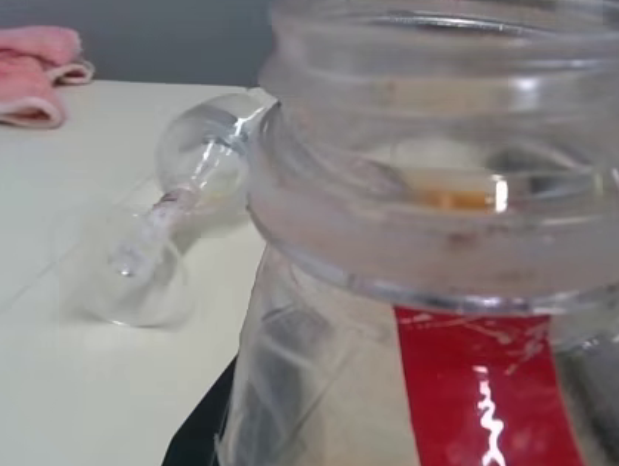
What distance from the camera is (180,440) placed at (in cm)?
7.2

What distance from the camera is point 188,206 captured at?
0.329 metres

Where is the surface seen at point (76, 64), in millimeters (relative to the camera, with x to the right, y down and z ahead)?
(-256, -185, 679)

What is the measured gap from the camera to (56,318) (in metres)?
0.301

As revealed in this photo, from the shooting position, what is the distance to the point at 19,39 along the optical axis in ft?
2.138

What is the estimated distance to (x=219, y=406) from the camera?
75 mm

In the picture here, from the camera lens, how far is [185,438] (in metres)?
0.072

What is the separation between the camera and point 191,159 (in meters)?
0.356

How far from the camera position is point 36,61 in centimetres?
64.7

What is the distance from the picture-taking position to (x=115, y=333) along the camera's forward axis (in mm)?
287

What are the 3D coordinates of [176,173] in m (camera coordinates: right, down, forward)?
(-0.076, -0.034, 0.351)

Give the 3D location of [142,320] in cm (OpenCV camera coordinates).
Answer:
(-8.0, 4.3, 29.0)
